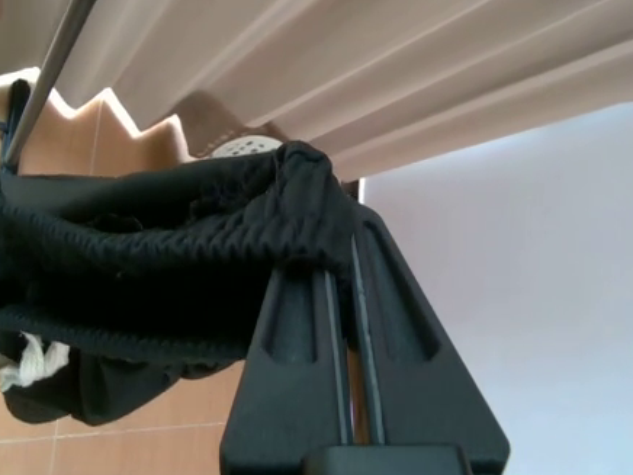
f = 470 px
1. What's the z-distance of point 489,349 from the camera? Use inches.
49.6 in from the camera.
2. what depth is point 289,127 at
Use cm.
107.7 cm, roughly.
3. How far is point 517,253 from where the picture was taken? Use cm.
Depth: 124.9 cm.
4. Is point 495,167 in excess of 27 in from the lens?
yes
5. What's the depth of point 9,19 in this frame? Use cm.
82.7 cm, roughly.
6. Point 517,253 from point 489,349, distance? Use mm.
My estimate is 264 mm.
